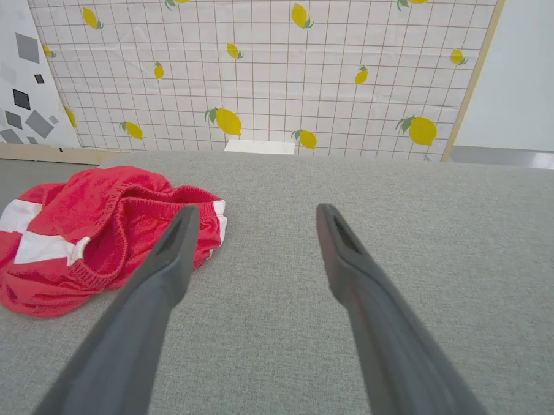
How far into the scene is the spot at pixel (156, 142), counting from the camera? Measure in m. 1.002 m
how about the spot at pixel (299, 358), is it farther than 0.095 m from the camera yep
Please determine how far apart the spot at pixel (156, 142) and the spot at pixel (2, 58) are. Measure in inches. 22.2 in
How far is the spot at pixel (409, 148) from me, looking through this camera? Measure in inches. 38.2 in
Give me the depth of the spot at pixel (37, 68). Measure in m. 0.869 m
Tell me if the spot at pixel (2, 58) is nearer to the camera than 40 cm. nope
